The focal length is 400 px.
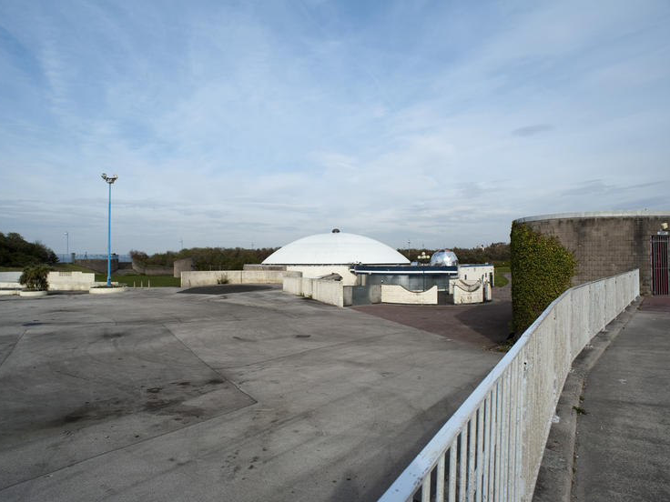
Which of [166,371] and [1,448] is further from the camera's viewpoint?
[166,371]

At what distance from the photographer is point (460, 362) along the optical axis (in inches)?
400

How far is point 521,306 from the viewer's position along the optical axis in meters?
12.1

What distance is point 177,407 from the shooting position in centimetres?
675

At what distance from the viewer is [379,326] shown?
1627 centimetres

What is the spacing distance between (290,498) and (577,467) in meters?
2.89

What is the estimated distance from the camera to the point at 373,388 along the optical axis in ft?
25.5

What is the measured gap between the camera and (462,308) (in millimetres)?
22744

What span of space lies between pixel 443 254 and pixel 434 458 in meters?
46.8

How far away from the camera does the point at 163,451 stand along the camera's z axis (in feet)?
17.0

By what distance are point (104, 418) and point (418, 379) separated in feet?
18.9

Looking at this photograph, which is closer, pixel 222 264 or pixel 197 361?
pixel 197 361

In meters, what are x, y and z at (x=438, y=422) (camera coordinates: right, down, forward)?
(1.57, 2.60, 6.08)

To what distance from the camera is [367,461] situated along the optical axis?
494 centimetres

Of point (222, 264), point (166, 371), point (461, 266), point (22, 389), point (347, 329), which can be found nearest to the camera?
point (22, 389)

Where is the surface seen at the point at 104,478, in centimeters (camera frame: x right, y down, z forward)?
(-259, 256, 453)

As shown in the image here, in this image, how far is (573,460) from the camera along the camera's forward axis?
4053 millimetres

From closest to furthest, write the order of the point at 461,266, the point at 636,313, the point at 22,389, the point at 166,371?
the point at 22,389 < the point at 166,371 < the point at 636,313 < the point at 461,266

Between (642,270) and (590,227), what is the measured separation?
3465mm

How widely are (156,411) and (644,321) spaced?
12.0 m

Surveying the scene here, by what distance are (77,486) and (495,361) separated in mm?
8935

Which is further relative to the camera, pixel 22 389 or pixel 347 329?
pixel 347 329

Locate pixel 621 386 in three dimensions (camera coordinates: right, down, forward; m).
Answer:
(4.22, 2.00, 5.90)
